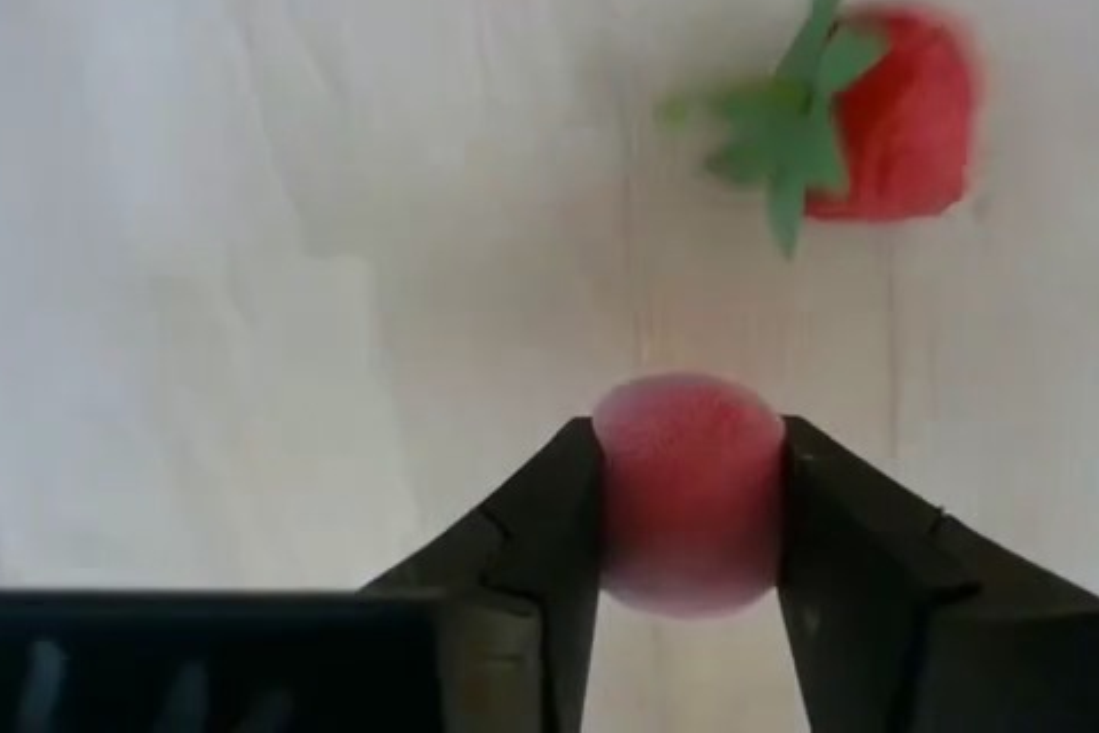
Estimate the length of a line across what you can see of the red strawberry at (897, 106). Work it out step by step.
True size ≈ 2.8 cm
Edges: (882, 220), (910, 9)
Size in pixels = √((910 − 882)² + (220 − 9)²) = 213 px
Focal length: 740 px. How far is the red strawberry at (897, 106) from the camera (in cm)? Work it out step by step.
Distance from the camera = focal length × true size / size in pixels = 740 × 2.8 / 213 = 9.7 cm
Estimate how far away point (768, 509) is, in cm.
9.0
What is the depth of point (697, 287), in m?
0.128
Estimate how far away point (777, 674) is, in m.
0.148
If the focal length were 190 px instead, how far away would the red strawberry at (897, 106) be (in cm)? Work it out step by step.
Distance from the camera = focal length × true size / size in pixels = 190 × 2.8 / 213 = 2.5 cm
